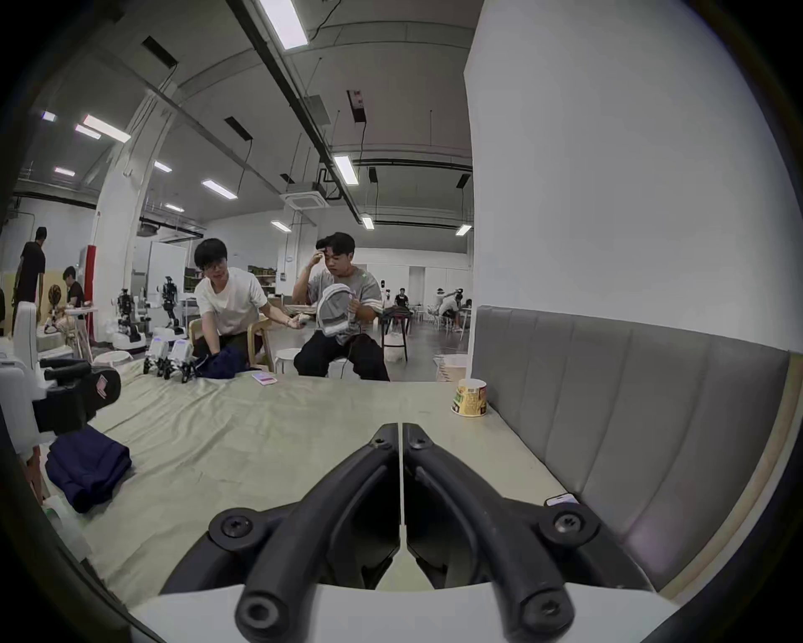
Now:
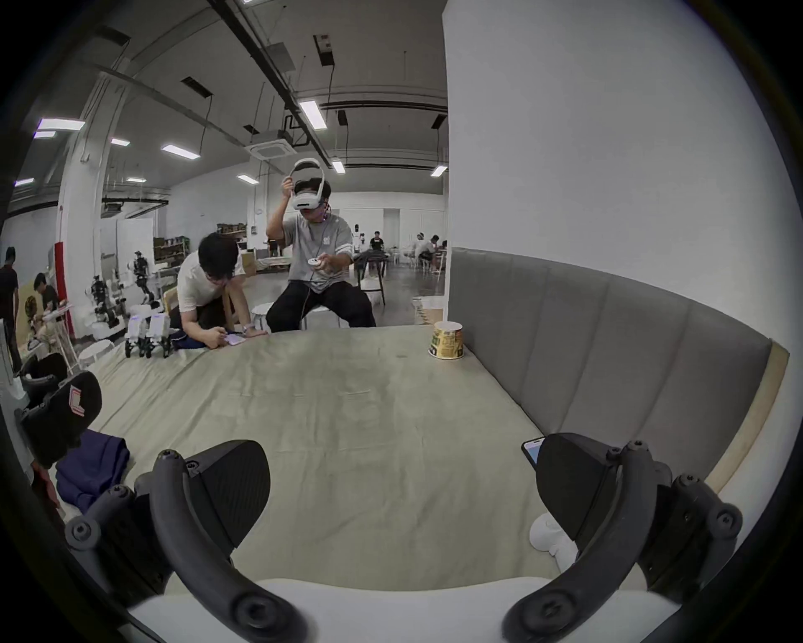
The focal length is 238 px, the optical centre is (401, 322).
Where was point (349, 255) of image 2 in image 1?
[374, 308]
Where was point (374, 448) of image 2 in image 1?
hidden
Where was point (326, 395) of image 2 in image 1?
[345, 444]
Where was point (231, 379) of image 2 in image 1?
[248, 416]
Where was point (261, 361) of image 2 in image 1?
[280, 403]
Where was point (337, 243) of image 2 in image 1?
[363, 297]
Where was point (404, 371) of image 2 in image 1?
[425, 427]
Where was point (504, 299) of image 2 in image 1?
[529, 356]
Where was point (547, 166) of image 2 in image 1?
[569, 222]
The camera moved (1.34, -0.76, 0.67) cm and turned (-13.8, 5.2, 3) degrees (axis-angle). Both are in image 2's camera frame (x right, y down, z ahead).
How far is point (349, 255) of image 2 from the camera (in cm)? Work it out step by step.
In image 1: (374, 308)
Lens distortion: small
Corrected for the turn = (374, 308) rotated by (13.8, -5.2, -3) degrees = (348, 250)
Shift in y = 250 - 255 = -5 px, too small to triangulate
Depth ≈ 138.8 cm
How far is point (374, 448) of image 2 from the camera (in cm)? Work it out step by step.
In image 1: hidden, so can't triangulate
Depth ≈ 44.2 cm
